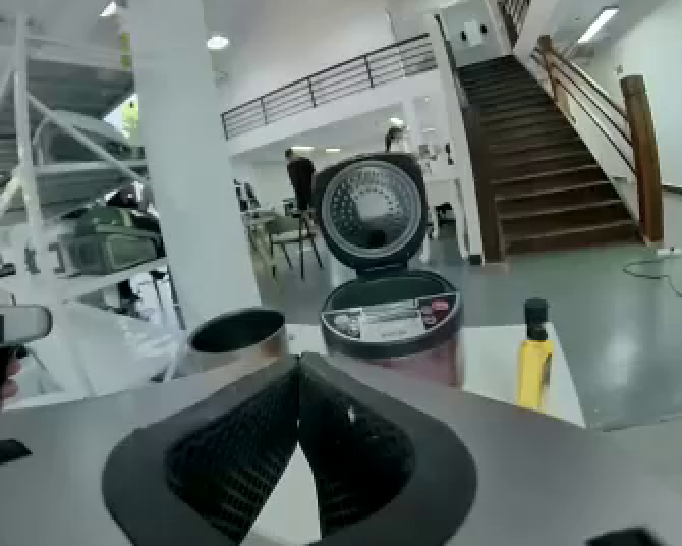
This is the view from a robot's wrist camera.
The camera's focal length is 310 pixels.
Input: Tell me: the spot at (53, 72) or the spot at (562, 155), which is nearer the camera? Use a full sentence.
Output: Of the spot at (53, 72) and the spot at (562, 155), the shallower in depth is the spot at (53, 72).
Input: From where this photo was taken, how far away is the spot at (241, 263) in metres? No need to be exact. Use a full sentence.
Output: Looking through the camera, the spot at (241, 263) is about 1.2 m away.
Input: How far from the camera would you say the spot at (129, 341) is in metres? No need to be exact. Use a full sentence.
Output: Relative to the camera, the spot at (129, 341) sits at a depth of 1.4 m.
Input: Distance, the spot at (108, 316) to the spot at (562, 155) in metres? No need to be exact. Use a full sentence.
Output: In the real scene, the spot at (108, 316) and the spot at (562, 155) are separated by 4.4 m, point to point.
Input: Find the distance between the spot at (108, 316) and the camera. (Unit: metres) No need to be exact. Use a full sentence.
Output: The distance from the camera to the spot at (108, 316) is 1.7 m.
